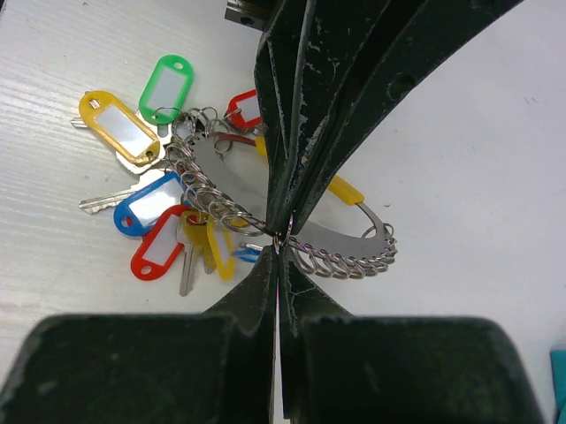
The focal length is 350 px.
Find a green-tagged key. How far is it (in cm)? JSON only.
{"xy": [164, 96], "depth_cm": 20.9}
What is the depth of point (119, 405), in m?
0.029
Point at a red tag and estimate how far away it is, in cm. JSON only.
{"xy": [160, 247], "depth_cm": 19.6}
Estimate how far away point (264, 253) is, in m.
0.131
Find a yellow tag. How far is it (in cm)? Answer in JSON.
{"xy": [104, 114], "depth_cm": 19.3}
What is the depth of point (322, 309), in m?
0.081
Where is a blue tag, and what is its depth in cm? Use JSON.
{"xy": [136, 214], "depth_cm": 19.3}
